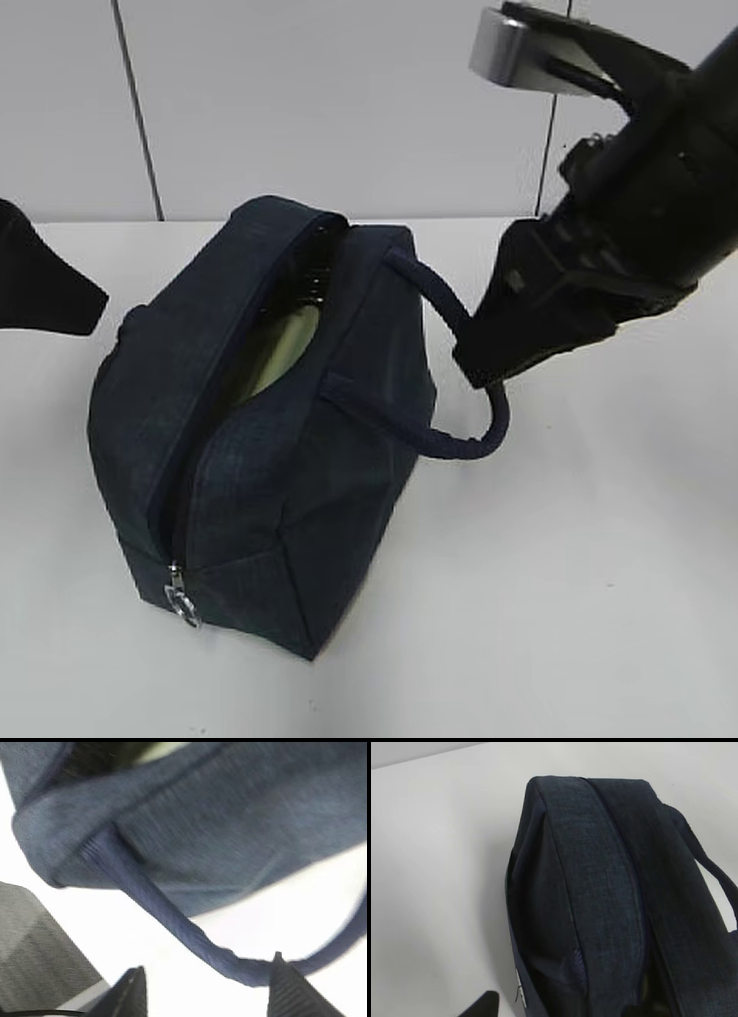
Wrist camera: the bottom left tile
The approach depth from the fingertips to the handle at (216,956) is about 4.9 centimetres.
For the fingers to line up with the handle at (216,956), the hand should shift 0.5 centimetres right.
